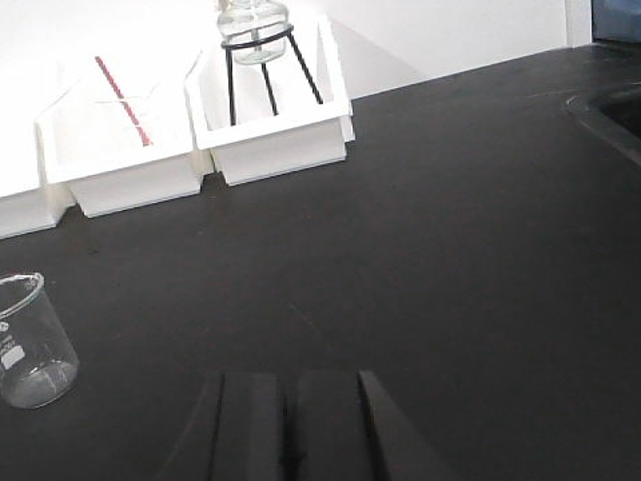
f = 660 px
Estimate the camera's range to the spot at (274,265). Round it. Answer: 0.51 meters
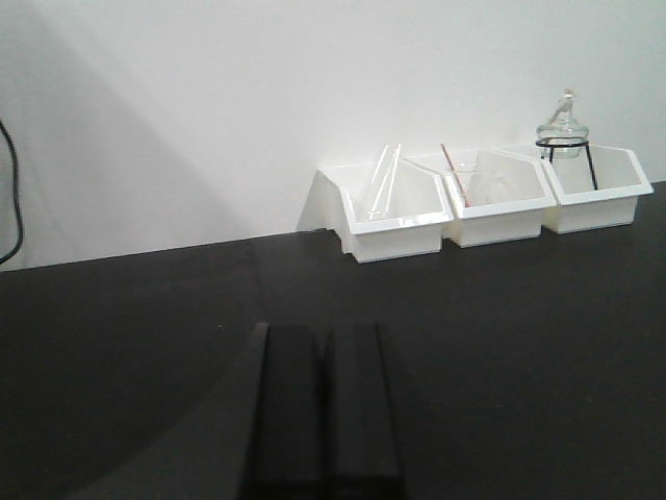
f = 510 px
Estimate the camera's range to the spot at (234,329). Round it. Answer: 0.58 meters
